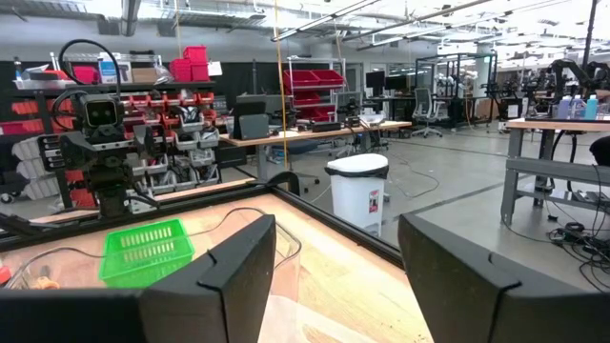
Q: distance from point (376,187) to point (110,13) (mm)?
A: 4394 mm.
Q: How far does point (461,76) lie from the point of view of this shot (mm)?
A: 5412 mm.
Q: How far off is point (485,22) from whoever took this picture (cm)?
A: 507.8 cm.
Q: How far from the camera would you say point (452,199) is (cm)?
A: 291.7 cm.
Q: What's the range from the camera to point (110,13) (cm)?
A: 417.8 cm.
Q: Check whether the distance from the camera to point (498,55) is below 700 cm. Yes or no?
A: Yes.
